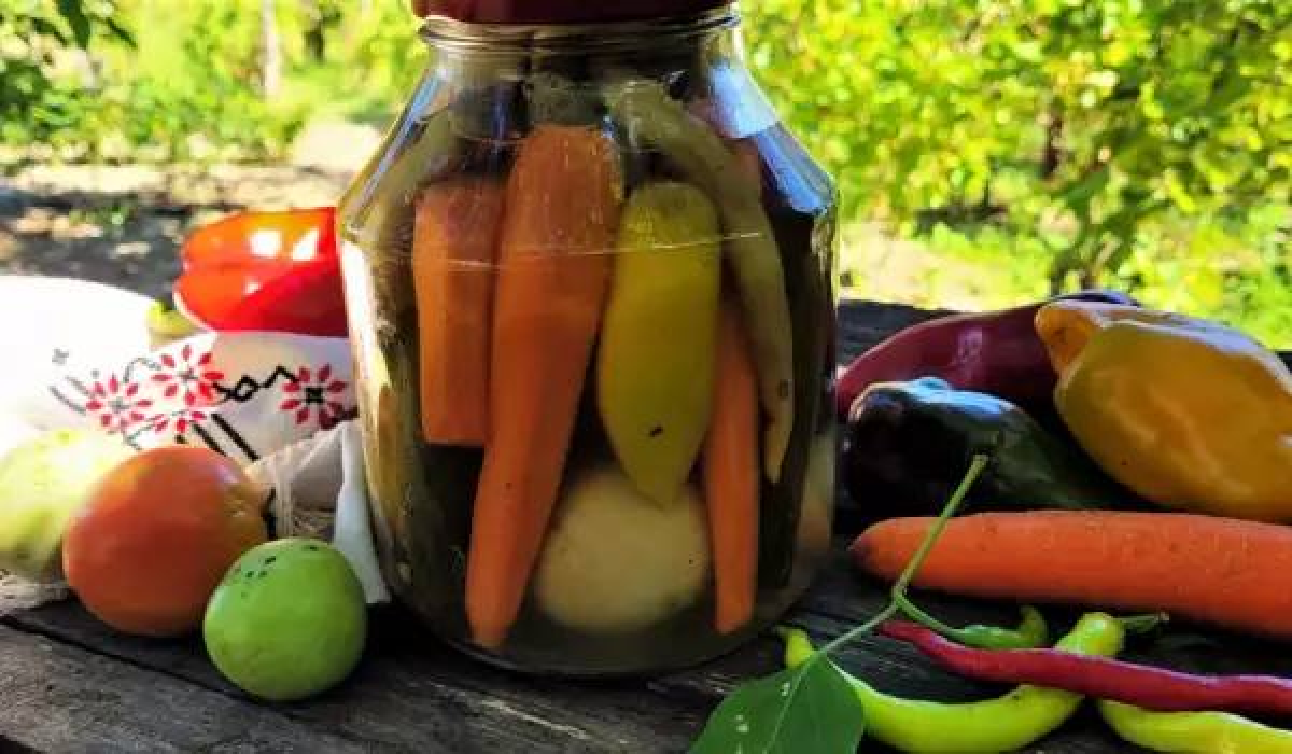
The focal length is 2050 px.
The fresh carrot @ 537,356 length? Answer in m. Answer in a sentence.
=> In real life, the fresh carrot @ 537,356 is about 0.14 m long.
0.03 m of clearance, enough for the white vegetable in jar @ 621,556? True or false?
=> False
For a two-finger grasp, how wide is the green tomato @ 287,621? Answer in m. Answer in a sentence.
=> Measured across, the green tomato @ 287,621 comes to 0.05 m.
